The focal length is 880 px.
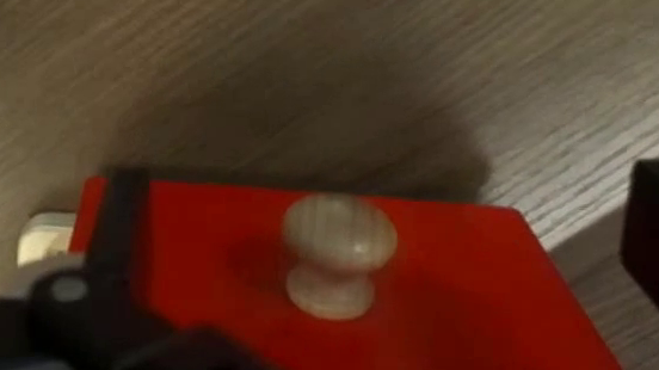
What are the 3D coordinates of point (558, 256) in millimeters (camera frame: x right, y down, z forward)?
(65, 20, 261)

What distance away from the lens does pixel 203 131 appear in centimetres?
23.1

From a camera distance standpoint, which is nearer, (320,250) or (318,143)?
(320,250)

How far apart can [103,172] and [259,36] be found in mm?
58

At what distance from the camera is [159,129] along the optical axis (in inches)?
9.04

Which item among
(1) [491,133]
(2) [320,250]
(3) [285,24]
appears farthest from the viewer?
(1) [491,133]

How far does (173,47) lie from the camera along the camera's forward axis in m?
0.219

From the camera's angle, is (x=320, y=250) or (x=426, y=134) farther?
(x=426, y=134)

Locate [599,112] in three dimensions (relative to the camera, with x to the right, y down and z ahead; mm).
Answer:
(71, -20, 239)

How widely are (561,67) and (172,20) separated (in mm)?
101

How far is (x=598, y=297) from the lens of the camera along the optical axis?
27.0 cm

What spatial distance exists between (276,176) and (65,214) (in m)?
0.060

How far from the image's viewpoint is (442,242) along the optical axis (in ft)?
0.686

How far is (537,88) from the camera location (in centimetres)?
23.4

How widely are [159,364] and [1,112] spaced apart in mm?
149

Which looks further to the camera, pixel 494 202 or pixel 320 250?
pixel 494 202

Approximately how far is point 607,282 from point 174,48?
0.469 feet

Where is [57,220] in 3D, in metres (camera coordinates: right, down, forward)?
(-0.075, 0.010, 0.237)

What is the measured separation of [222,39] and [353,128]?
4.3 cm

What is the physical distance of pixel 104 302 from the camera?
11.1 cm

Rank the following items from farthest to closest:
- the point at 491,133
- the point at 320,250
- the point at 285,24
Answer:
the point at 491,133, the point at 285,24, the point at 320,250

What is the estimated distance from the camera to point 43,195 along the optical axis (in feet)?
0.775

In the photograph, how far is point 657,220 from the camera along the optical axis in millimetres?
158
